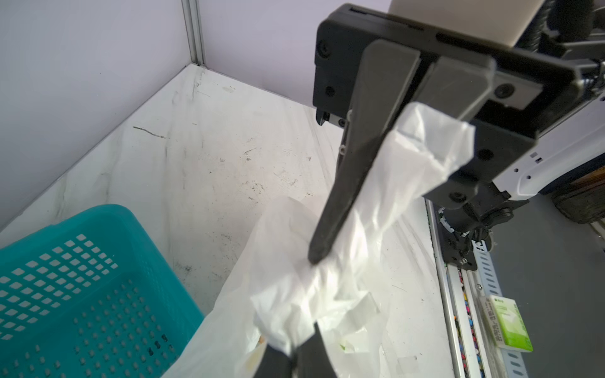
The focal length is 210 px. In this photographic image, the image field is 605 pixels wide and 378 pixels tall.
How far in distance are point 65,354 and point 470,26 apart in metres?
0.454

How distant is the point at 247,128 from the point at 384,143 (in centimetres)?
49.5

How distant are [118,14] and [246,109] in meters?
0.286

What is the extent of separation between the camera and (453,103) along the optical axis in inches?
2.87

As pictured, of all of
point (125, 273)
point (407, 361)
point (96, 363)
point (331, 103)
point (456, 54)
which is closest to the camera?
point (456, 54)

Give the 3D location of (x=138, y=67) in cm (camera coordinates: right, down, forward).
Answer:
(-35.7, -25.0, 47.7)

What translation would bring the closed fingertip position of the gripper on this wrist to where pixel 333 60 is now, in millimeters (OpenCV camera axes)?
(19, -110, 12)

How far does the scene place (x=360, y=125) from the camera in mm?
78

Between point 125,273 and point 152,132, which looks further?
point 152,132

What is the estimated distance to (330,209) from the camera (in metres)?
0.076

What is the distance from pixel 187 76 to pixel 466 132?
2.237ft

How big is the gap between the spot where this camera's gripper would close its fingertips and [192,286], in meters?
0.289

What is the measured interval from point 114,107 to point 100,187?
18.2 cm

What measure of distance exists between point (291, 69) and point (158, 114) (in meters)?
0.377

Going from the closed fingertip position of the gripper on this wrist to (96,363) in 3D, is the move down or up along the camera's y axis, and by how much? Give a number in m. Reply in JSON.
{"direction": "down", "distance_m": 0.148}

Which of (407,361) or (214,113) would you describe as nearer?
(407,361)

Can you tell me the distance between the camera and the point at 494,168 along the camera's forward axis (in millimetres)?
102

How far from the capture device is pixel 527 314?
1.357 ft

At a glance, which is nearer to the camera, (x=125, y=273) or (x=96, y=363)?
(x=96, y=363)

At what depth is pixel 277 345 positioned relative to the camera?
66mm

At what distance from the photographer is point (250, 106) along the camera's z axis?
577mm

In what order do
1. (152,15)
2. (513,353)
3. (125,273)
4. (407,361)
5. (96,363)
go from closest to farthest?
(96,363) < (125,273) < (407,361) < (513,353) < (152,15)

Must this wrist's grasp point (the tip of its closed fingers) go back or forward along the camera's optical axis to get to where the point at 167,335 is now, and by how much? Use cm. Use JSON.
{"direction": "forward", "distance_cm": 18.6}

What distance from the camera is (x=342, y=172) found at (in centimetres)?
7.6

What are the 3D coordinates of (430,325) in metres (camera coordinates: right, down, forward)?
(0.231, 0.225, 0.366)

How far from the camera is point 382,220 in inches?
2.85

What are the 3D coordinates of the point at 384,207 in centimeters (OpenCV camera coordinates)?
(2.9, 0.7, 7.1)
